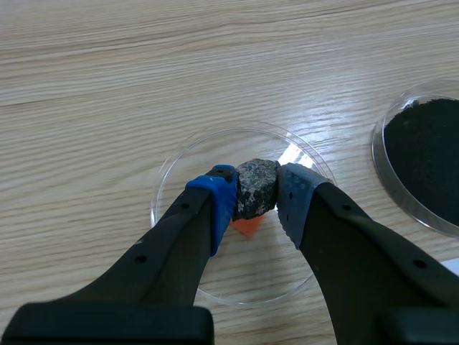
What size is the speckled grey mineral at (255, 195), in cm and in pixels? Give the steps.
True size ≈ 2.8 cm
Opposite edges: (254, 217), (259, 159)
Apparent size = √((259 − 254)² + (217 − 159)²) = 58 px
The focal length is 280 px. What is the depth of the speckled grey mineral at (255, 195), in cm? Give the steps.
Distance = focal length × true size / apparent size = 280 × 2.8 / 58 = 13.5 cm
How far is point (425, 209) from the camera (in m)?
0.137
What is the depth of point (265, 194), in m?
0.132
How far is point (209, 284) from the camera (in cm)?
12.7
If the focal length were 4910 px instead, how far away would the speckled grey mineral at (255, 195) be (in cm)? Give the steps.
Distance = focal length × true size / apparent size = 4910 × 2.8 / 58 = 237.0 cm
